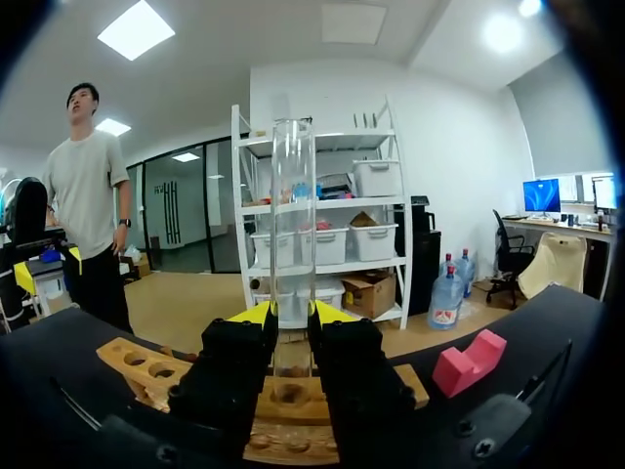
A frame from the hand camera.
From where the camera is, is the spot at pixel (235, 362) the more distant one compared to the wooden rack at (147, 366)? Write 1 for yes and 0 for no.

0

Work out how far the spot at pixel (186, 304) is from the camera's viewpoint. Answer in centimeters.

203.7 centimeters

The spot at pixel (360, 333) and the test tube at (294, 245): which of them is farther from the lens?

the test tube at (294, 245)

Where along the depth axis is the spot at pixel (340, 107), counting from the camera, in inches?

64.9 inches

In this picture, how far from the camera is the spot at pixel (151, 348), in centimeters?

21.0 centimeters

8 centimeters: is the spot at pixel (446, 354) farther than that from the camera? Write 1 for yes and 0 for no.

1

